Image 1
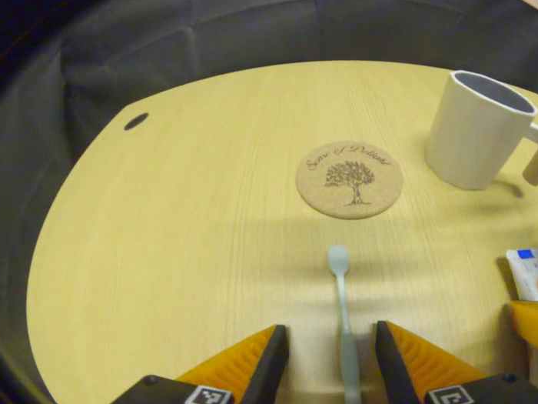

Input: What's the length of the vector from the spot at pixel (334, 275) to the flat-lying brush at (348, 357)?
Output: My estimate is 6.5cm.
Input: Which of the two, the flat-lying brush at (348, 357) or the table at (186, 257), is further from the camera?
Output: The table is more distant.
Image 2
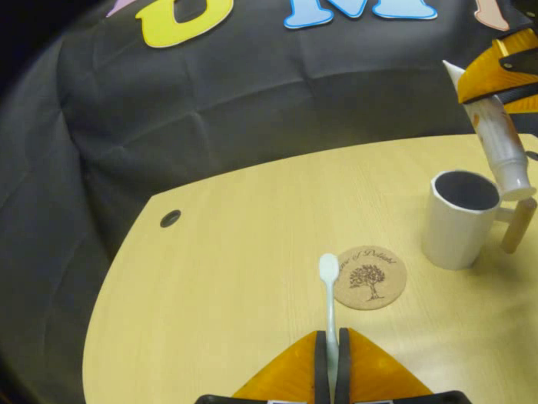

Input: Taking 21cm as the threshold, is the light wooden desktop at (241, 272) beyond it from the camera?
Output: Yes
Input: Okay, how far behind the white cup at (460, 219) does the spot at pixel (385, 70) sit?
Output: By about 36.5cm.
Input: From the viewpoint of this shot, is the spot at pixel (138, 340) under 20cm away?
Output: No
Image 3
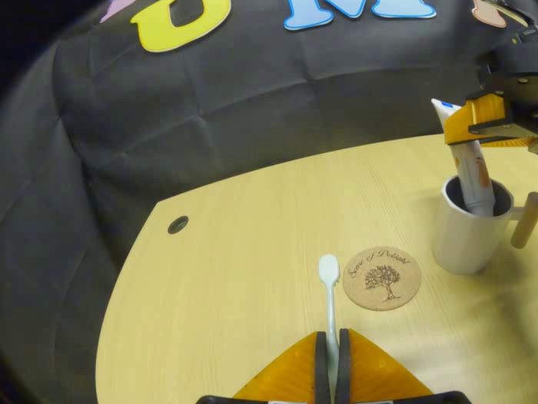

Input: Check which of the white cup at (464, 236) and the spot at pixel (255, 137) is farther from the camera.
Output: The spot at pixel (255, 137) is further away.
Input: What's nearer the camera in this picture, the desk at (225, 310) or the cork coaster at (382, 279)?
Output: That's the cork coaster.
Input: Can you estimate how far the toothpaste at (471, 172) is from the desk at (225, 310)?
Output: They're about 34.1cm apart.
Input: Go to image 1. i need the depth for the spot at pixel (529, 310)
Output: I'd say 7.3cm.
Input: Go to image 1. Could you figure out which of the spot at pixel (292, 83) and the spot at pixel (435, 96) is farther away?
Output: Looks like the spot at pixel (292, 83).
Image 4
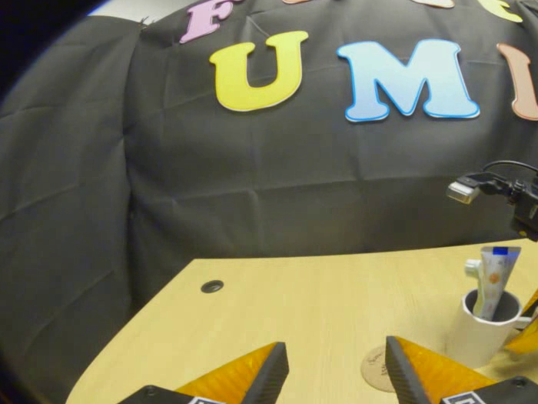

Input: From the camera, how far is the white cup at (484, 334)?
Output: I'd estimate 16.5cm.
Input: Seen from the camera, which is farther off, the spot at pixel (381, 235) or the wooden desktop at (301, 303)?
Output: The spot at pixel (381, 235), I'd say.
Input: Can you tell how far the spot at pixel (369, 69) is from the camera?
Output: Maybe 65.1cm.
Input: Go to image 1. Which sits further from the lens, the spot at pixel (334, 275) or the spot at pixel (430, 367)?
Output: I think the spot at pixel (334, 275).
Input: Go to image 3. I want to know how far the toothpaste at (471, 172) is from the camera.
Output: The toothpaste at (471, 172) sits about 17.3cm away.
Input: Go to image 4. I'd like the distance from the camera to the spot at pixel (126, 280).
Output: About 98.7cm from the camera.
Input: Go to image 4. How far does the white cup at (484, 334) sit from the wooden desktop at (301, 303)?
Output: Looks like 35.2cm.
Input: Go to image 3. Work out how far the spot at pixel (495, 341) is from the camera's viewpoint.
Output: That's 12.6cm.
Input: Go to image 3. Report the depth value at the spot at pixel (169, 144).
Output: It's roughly 72.5cm from the lens.
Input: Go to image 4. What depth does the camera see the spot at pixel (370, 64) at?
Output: Approximately 64.6cm.
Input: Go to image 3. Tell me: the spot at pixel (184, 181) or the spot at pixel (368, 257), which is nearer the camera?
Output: The spot at pixel (368, 257).
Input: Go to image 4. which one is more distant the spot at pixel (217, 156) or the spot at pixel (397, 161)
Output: It's the spot at pixel (217, 156).
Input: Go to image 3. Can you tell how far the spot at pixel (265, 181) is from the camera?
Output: Looks like 55.1cm.
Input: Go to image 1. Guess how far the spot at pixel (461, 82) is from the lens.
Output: Around 15.0cm.
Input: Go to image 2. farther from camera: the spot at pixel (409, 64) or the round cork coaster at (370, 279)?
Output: The spot at pixel (409, 64) is further away.
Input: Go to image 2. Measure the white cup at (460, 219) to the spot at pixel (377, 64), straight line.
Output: About 59.3cm, straight-line.
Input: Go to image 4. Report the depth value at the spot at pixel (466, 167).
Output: About 58.2cm.
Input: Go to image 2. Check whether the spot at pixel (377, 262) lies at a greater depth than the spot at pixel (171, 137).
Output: No
